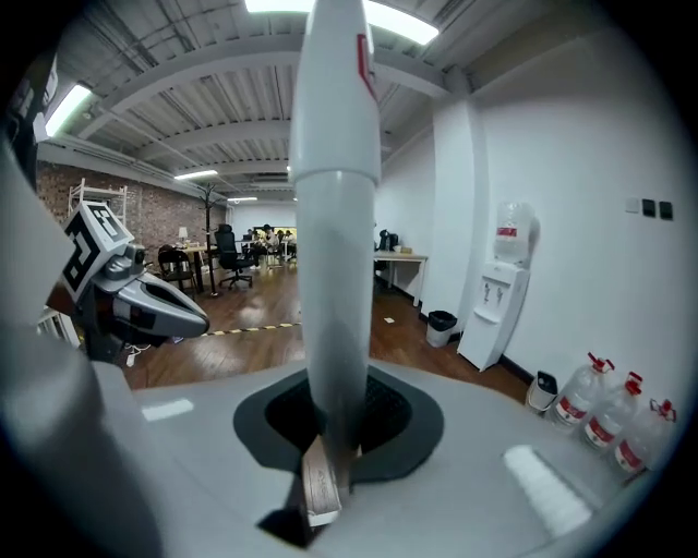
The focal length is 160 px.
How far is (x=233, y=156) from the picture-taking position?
3.146 m

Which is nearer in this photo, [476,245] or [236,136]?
[476,245]

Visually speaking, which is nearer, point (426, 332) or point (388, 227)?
point (426, 332)

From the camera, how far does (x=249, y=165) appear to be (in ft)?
11.571

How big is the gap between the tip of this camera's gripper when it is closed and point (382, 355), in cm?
137.5

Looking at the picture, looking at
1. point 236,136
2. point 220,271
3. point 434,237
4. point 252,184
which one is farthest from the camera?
point 252,184

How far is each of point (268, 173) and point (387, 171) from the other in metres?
3.785

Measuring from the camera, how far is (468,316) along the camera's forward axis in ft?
4.592

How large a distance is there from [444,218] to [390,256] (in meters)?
0.765

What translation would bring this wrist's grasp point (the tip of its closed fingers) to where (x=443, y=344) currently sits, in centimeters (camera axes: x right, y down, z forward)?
(94.8, 61.2, 125.9)

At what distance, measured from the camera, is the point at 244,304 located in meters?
2.064

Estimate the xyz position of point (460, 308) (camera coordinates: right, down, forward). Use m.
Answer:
(1.101, 0.320, 1.358)

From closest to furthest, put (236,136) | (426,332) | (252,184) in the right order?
(426,332)
(236,136)
(252,184)

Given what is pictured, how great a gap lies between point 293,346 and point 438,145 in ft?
8.429

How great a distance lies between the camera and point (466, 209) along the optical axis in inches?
48.53

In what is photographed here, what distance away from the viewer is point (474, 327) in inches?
43.53

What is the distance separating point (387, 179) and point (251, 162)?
352.7 centimetres

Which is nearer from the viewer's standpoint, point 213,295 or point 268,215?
point 213,295

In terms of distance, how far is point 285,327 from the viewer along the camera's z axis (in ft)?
5.337

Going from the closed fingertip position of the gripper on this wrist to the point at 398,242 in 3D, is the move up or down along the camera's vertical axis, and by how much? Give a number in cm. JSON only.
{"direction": "up", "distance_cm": 64.9}

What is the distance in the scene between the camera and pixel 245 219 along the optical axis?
4959mm

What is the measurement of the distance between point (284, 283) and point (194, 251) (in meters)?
1.688

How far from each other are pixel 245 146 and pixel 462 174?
417.0 cm

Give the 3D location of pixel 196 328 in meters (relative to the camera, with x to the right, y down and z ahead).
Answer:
(-0.163, 0.059, 0.141)

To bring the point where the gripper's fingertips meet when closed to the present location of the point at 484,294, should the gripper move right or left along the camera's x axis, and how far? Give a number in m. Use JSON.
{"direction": "right", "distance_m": 1.098}

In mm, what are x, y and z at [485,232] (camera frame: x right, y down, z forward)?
(1301, -394, 1221)

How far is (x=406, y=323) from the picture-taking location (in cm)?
183.3
